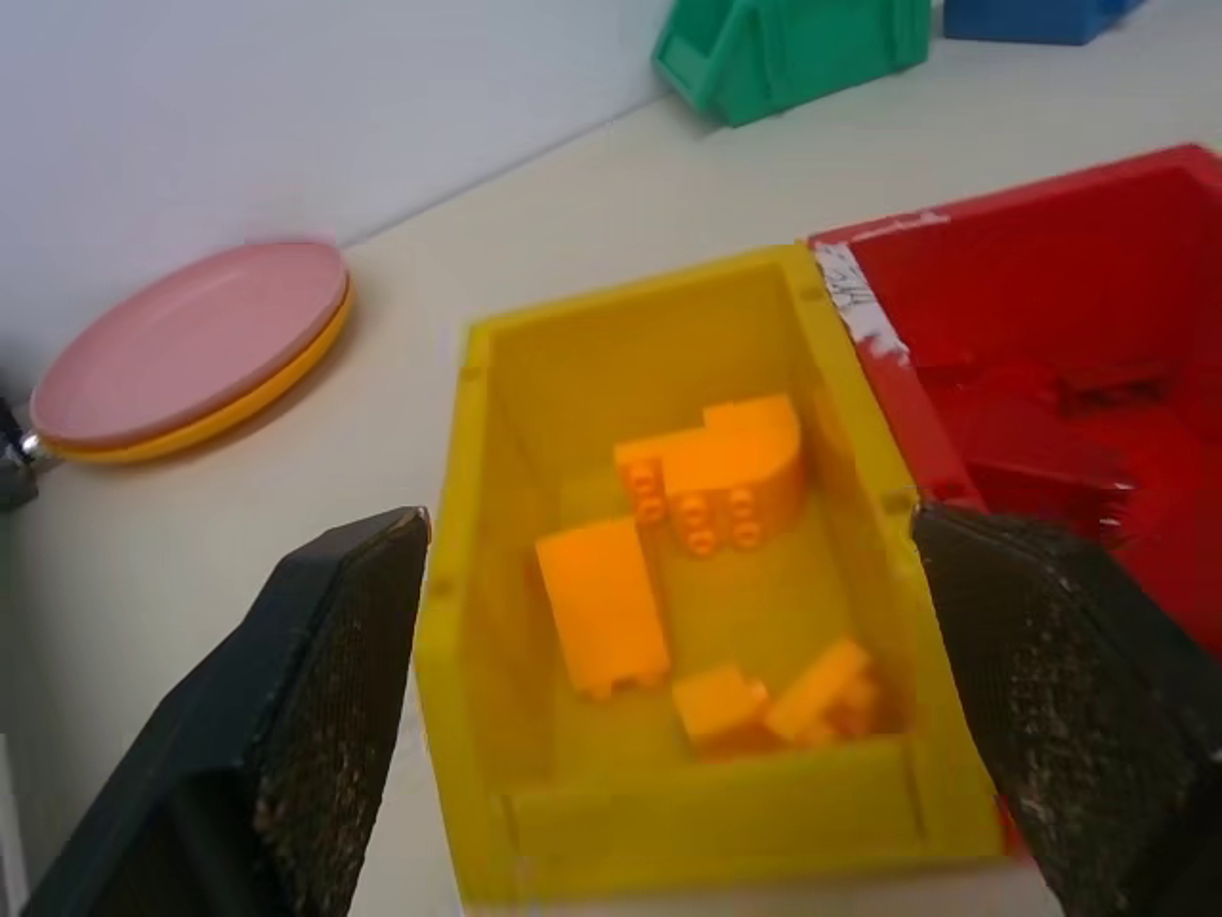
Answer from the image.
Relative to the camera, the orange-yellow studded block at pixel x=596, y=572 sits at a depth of 22.4 cm.
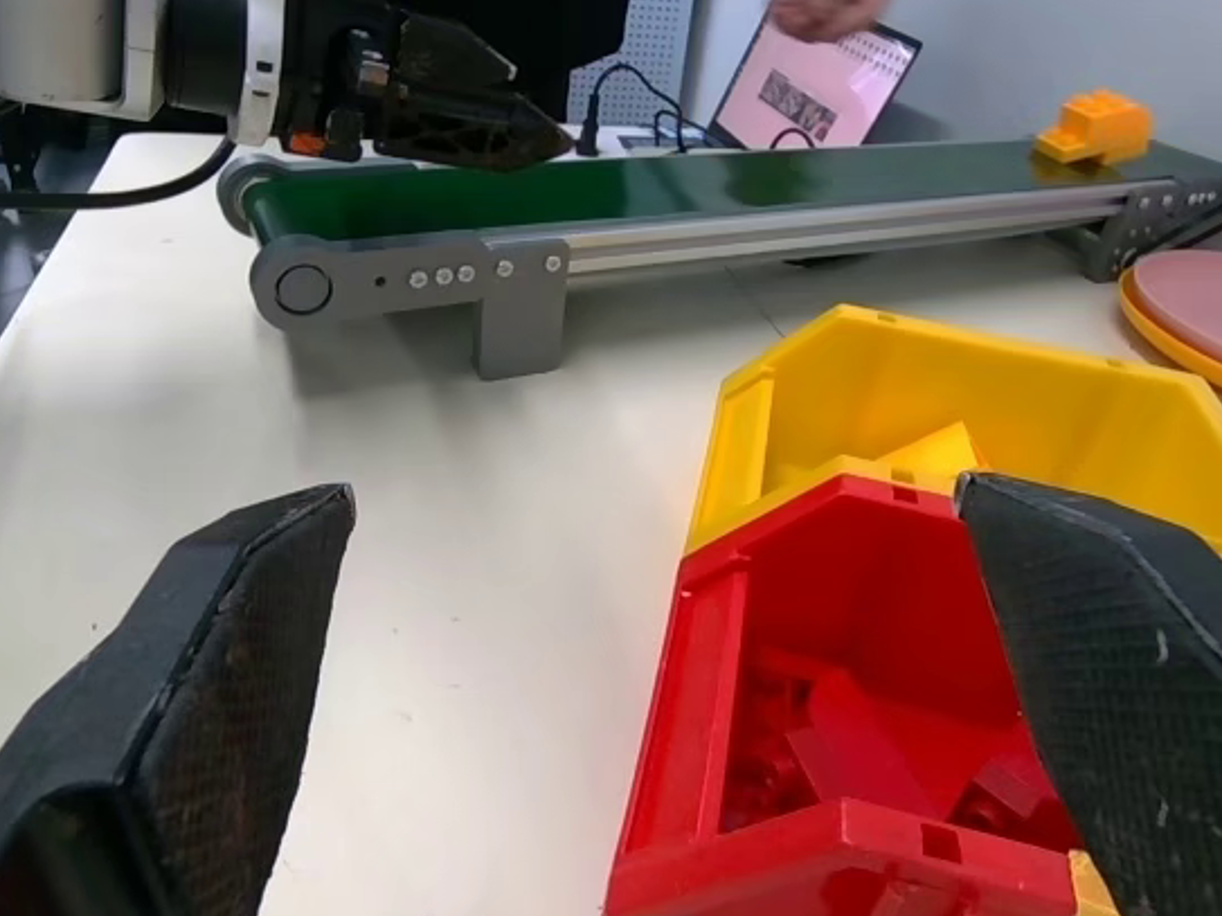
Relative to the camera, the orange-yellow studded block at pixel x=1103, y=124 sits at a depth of 59.7 cm.
